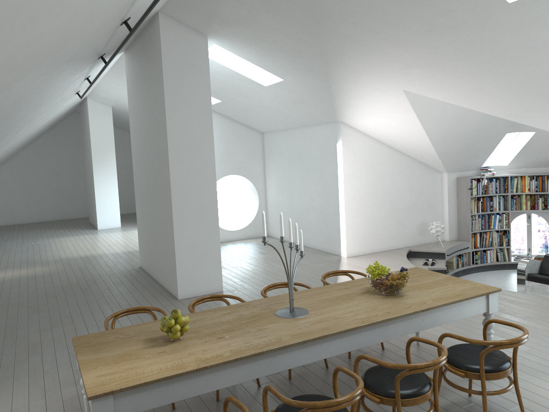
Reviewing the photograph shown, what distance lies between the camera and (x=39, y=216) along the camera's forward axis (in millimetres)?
17809

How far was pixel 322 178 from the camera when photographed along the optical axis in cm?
970

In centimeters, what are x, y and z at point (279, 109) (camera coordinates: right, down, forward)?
(10, -164, 950)

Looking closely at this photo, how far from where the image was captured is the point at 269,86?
8290 mm

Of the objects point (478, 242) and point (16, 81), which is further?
point (478, 242)

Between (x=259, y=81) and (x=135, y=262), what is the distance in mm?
4512

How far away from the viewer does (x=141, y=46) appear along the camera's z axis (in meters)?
7.74

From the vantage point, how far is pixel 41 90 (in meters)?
5.88

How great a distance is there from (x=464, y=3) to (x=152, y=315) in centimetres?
402

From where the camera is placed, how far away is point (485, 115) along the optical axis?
26.9 ft

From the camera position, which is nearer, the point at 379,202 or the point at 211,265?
the point at 211,265

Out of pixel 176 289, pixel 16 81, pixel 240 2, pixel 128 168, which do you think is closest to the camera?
pixel 16 81

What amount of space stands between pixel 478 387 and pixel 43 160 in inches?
688

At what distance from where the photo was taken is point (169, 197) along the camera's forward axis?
22.9 ft

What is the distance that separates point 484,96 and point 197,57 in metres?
3.99

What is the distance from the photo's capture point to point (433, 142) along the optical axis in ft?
28.2

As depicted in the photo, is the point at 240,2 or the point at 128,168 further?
the point at 128,168

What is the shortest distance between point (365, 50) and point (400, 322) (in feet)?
11.6

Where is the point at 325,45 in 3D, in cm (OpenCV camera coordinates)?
(65, -187, 608)

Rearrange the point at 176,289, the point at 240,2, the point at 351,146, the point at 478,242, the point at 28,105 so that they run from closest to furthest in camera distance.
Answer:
the point at 240,2 < the point at 28,105 < the point at 176,289 < the point at 351,146 < the point at 478,242

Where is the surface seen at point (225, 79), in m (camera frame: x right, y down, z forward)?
(-0.89, -2.06, 8.68)

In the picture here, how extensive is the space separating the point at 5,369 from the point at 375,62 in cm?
548

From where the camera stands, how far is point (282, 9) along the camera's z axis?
18.2 feet
